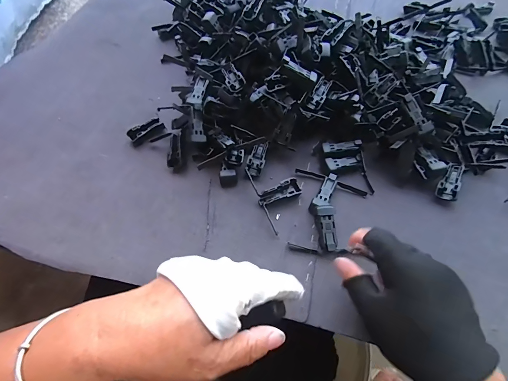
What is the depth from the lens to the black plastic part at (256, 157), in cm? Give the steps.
Edges: (266, 141), (253, 177)
Physical size parallel to the image plane ≈ 4.7 cm
Apparent size = √((266 − 253)² + (177 − 141)²) = 38 px
Focal length ≈ 300 px
Depth = focal length × physical size / apparent size = 300 × 4.7 / 38 = 37.1 cm
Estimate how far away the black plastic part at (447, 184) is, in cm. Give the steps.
Edges: (456, 163), (444, 200)
Physical size parallel to the image plane ≈ 4.3 cm
Apparent size = √((456 − 444)² + (200 − 163)²) = 39 px
Depth = focal length × physical size / apparent size = 300 × 4.3 / 39 = 33.1 cm
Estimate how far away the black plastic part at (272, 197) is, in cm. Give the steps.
Edges: (245, 170), (278, 234)
Physical size parallel to the image plane ≈ 8.3 cm
Apparent size = √((278 − 245)² + (234 − 170)²) = 72 px
Depth = focal length × physical size / apparent size = 300 × 8.3 / 72 = 34.6 cm
